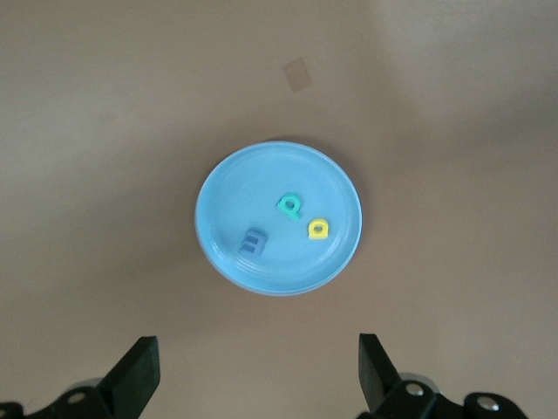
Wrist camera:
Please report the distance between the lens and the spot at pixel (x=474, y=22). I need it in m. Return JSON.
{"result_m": 0.335}
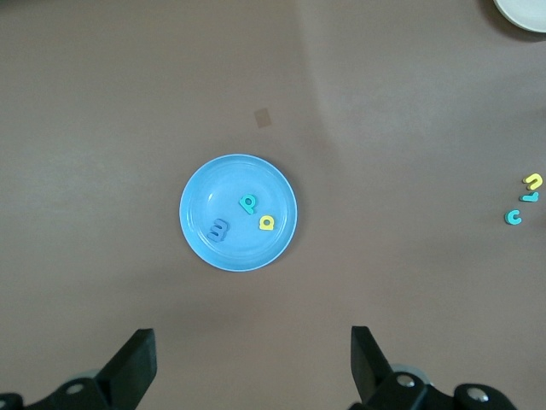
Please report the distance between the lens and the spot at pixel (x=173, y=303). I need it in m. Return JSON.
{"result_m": 0.594}
